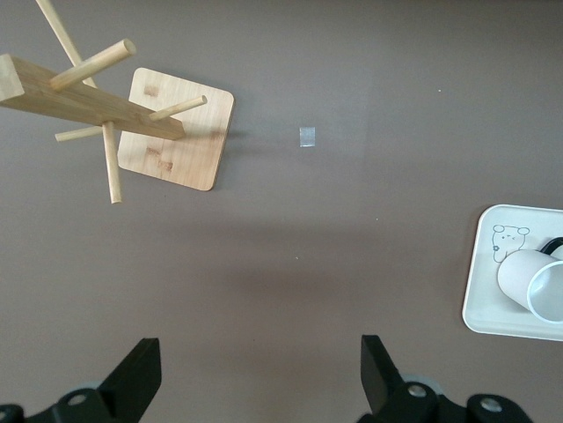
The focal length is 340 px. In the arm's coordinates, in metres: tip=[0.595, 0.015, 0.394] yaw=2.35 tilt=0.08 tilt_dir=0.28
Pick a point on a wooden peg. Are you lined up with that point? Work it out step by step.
Wooden peg: pixel (124, 48)
Where the gripper would land: (287, 214)
Error right in the picture ≈ -0.088 m
Error up in the picture ≈ 0.157 m
Picture right, in the arm's axes = (cos(yaw), sin(yaw)) = (cos(2.35), sin(2.35)) = (-0.703, 0.711)
Picture up, in the arm's axes = (-sin(yaw), cos(yaw)) = (-0.711, -0.703)
Move = error right × picture right + error up × picture up = -0.088 × (-0.703, 0.711) + 0.157 × (-0.711, -0.703) = (-0.050, -0.173) m
Goal = tip + move = (0.595, 0.015) + (-0.050, -0.173) = (0.545, -0.158) m
Distance to move = √((-0.050)² + (-0.173)²) = 0.180 m
Lined up (within 0.02 m)? 0.180 ≥ 0.02, so no
